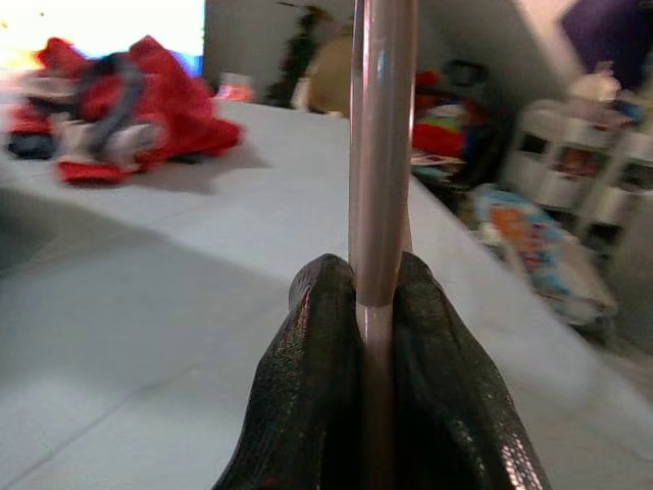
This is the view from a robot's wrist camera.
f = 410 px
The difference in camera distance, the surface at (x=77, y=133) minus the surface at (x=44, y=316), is 0.150 metres.
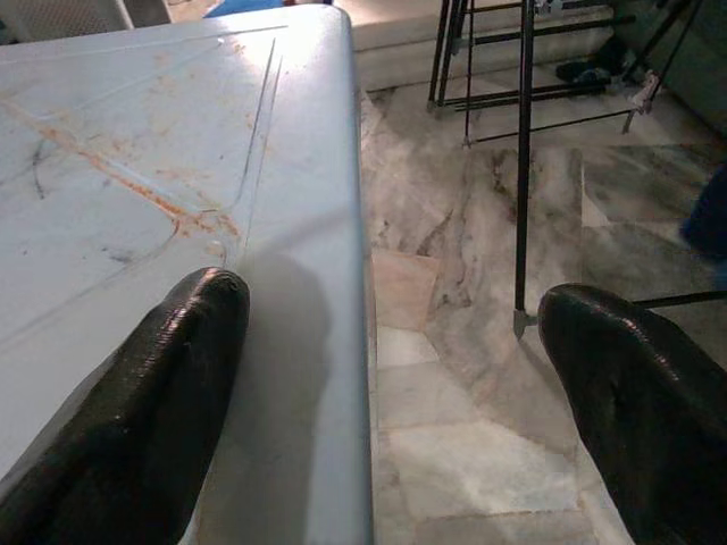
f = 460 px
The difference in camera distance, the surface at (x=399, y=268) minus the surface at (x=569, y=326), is 0.968 metres.
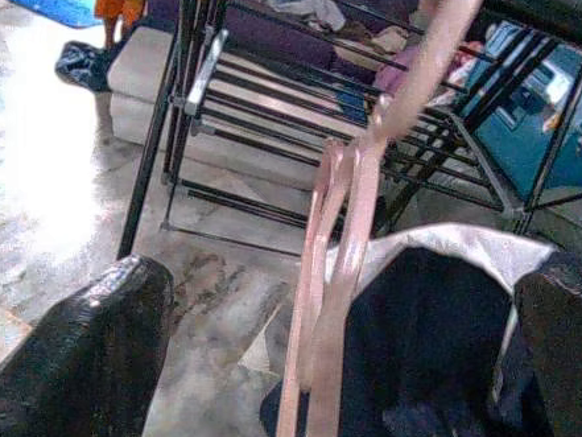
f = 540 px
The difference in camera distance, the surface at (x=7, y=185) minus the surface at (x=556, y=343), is 1.162 metres.
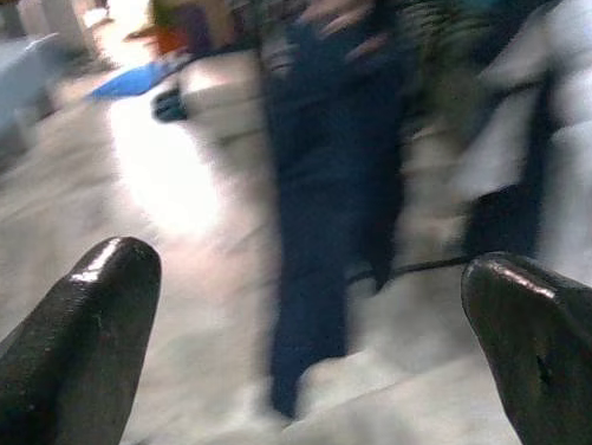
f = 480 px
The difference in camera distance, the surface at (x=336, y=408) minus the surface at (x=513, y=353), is 0.833 metres.
